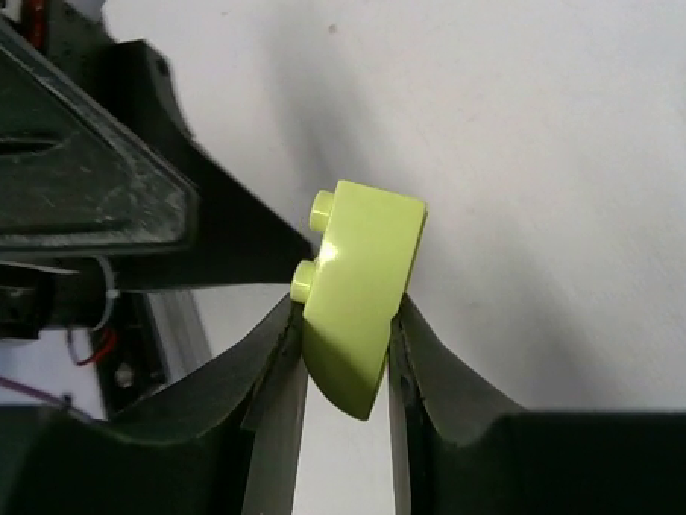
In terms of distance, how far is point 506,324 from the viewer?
28.9 centimetres

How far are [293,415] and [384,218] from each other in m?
0.04

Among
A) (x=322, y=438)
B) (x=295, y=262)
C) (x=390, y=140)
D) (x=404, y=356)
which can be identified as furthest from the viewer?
(x=322, y=438)

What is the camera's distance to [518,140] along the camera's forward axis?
0.29m

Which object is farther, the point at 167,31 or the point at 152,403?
the point at 167,31

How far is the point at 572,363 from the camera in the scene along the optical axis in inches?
10.49

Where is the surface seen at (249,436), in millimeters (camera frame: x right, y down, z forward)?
(-12, 24, 80)

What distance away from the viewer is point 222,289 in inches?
17.23

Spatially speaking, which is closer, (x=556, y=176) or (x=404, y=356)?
(x=404, y=356)

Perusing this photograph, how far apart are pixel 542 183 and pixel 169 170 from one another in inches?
8.06

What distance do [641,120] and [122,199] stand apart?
8.76 inches

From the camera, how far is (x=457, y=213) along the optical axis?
1.019 ft

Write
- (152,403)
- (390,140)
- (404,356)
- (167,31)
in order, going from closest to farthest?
(152,403), (404,356), (390,140), (167,31)

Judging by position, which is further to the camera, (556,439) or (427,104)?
(427,104)

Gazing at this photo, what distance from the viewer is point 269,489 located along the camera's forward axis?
9.6cm

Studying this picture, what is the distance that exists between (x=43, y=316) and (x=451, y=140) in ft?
1.09

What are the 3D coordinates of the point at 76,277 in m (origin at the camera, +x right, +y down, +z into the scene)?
(-0.208, 0.015, 0.476)

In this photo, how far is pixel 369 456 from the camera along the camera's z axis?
0.34 meters

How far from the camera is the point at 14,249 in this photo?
126mm

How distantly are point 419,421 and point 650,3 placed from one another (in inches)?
9.93

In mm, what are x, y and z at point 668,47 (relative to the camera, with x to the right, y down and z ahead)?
(141, -90, 245)

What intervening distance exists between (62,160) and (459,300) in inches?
8.68

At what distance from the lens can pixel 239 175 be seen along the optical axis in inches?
16.96
